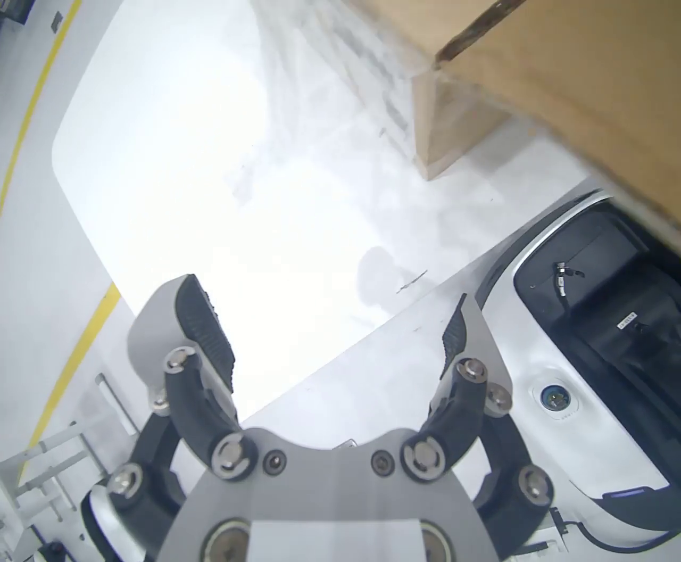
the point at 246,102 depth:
28.1 cm
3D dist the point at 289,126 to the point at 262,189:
7.2 cm
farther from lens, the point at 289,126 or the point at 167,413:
the point at 289,126
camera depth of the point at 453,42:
8.0 cm
